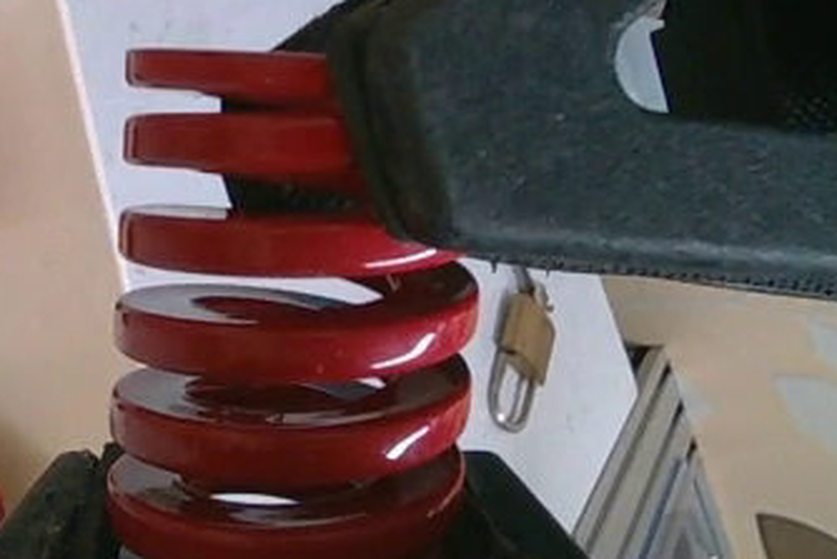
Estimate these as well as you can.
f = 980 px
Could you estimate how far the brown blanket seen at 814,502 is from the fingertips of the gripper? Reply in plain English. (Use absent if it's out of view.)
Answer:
absent
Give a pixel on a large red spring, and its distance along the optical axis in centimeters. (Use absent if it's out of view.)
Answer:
279,404, 8.0 cm
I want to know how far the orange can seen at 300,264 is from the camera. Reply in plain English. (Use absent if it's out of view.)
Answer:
absent
